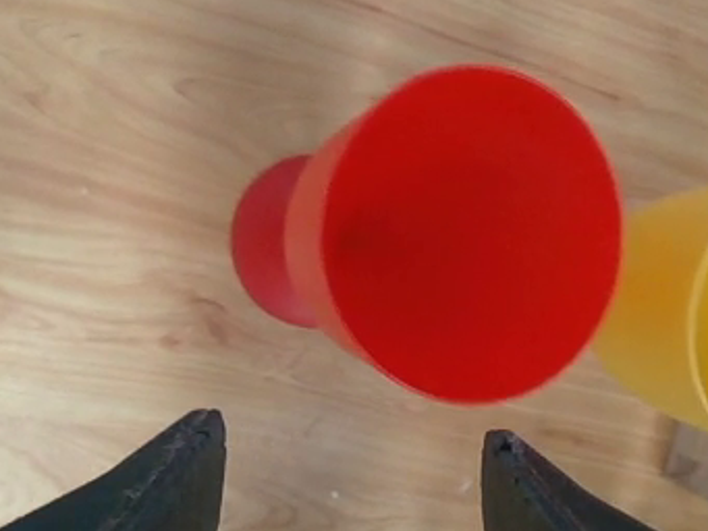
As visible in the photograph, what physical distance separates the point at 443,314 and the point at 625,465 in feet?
0.67

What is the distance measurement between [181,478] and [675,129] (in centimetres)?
36.0

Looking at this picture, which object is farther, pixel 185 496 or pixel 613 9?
pixel 613 9

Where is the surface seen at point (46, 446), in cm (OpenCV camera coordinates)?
(-12.8, 7.6, 33.1)

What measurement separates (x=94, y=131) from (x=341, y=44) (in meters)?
0.11

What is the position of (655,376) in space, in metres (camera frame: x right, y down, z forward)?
(0.091, 0.034, 0.244)

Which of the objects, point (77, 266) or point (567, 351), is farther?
point (77, 266)

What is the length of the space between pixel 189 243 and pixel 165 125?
4.9 cm

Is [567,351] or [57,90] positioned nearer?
[567,351]

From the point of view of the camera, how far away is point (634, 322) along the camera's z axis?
0.816 ft

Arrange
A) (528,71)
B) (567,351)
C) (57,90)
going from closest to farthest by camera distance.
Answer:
(567,351)
(57,90)
(528,71)

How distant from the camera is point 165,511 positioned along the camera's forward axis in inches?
4.01

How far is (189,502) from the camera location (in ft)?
0.38

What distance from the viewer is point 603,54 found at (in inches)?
15.50

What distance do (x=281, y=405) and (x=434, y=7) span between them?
0.622ft

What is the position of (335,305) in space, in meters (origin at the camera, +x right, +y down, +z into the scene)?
(-0.004, 0.010, 0.189)

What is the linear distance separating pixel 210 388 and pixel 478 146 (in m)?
0.17

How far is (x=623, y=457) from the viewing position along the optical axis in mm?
405

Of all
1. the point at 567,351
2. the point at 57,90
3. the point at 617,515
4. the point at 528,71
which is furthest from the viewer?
the point at 528,71

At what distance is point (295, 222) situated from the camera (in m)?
0.22

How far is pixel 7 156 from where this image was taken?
32.4 centimetres

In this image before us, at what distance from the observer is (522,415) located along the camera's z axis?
389mm

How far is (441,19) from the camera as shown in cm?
37.2
